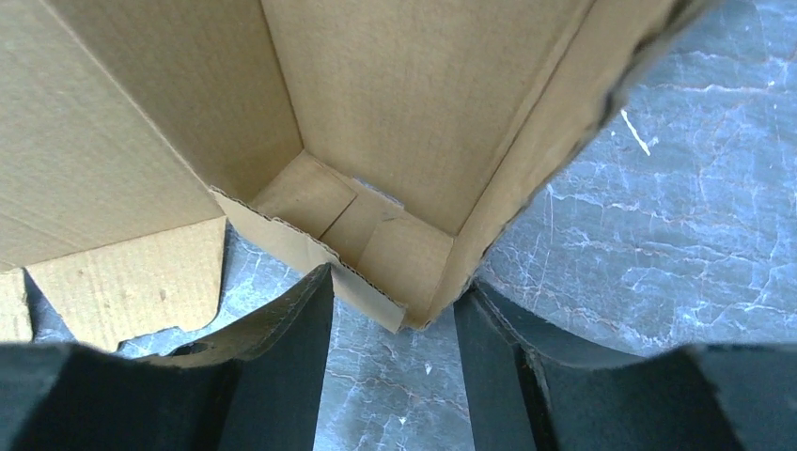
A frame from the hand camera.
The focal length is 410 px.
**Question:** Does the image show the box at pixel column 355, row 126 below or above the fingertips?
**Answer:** Above.

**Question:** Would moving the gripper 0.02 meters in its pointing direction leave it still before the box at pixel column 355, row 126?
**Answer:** Yes.

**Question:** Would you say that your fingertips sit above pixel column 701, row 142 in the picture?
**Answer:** No.

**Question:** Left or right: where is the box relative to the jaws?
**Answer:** Left.

